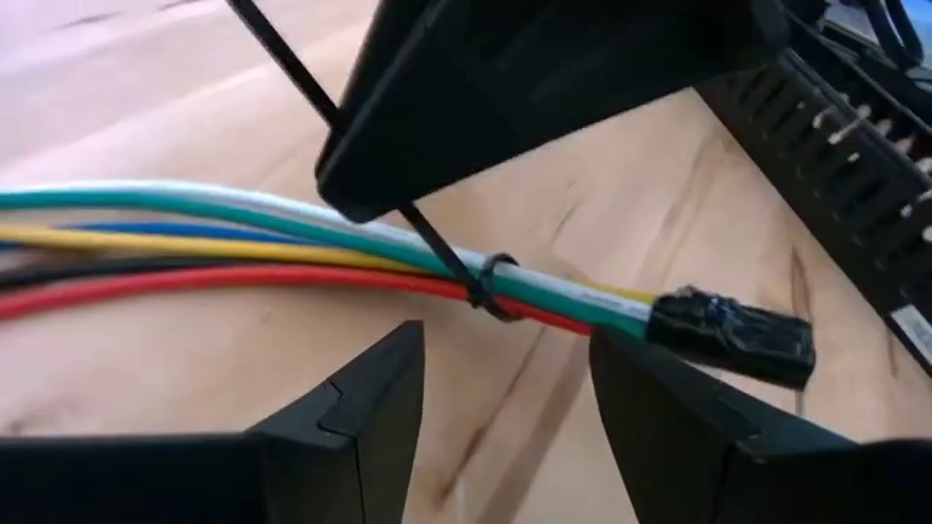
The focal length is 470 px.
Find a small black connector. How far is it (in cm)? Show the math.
Position in the image: (743, 339)
Endpoints: (723, 369), (742, 306)
Apparent size = sqrt((742 - 723)^2 + (369 - 306)^2) = 66 px
Physical size ≈ 1.6 cm
Distance from the camera = focal length * physical size / apparent size = 470 * 1.6 / 66 = 11.4 cm
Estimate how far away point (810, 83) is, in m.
0.225
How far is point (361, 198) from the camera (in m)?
0.089
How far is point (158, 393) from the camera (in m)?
0.115
